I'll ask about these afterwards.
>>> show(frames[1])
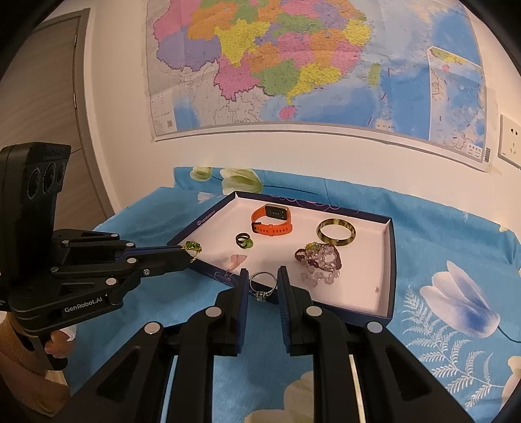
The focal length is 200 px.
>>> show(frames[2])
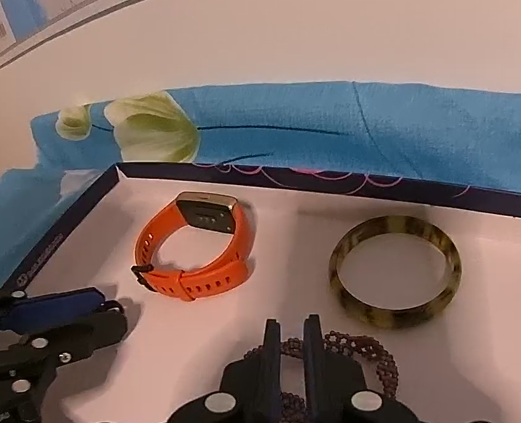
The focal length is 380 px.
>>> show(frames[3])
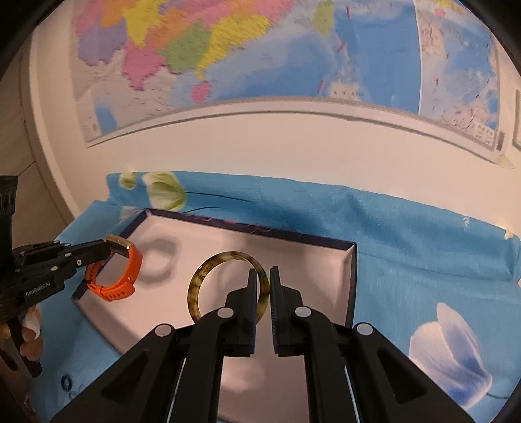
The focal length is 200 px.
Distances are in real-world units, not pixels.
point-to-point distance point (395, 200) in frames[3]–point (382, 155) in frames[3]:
6.1 cm
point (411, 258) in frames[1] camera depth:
22.9 cm
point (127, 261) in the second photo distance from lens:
22.2 cm
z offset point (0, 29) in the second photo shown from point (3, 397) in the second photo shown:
29.5 cm
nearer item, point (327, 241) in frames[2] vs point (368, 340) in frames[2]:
point (368, 340) in frames[2]
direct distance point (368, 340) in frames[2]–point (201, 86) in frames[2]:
24.8 cm
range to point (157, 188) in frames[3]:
34.9 cm
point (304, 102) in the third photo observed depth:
19.3 cm
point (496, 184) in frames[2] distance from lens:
19.7 cm
